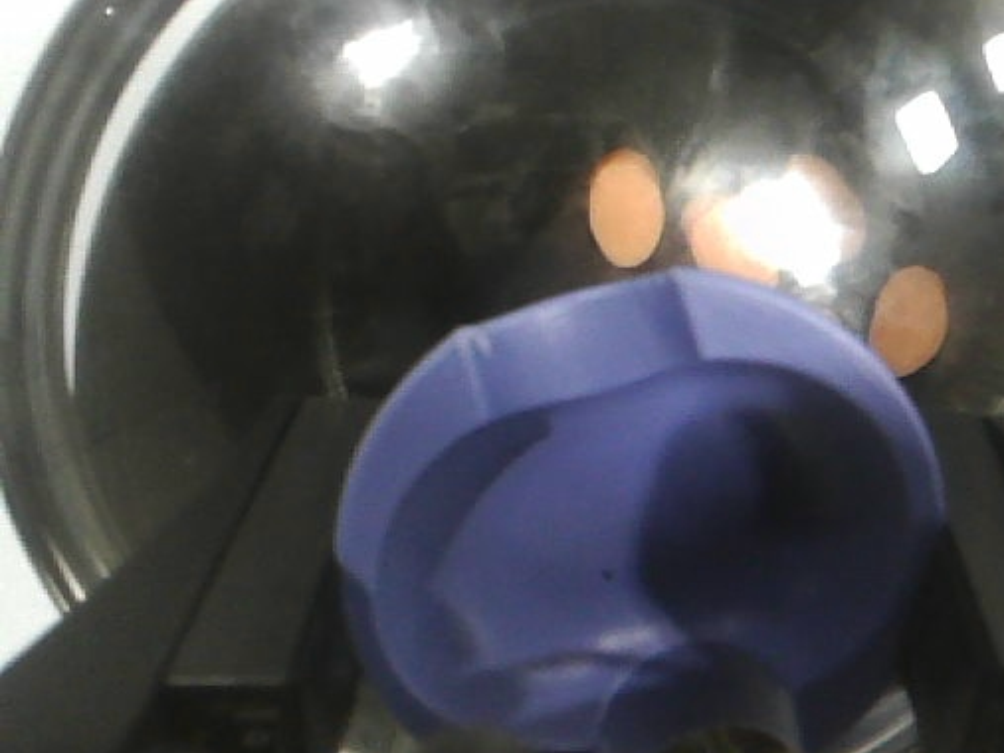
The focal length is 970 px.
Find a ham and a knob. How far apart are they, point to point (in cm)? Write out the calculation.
Ham: at (626, 209), depth ≈ 19.5 cm
Knob: at (634, 518), depth ≈ 8.7 cm
Difference in the image plane ≈ 3.3 cm
Depth difference = 19.5 - 8.7 = 10.8 cm
Total distance = sqrt(difference in the image plane^2 + depth difference^2) = sqrt(3.3^2 + 10.8^2) = 11.3 cm
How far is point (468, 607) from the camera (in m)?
0.087
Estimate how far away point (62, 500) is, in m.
0.137
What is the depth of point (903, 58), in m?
0.163
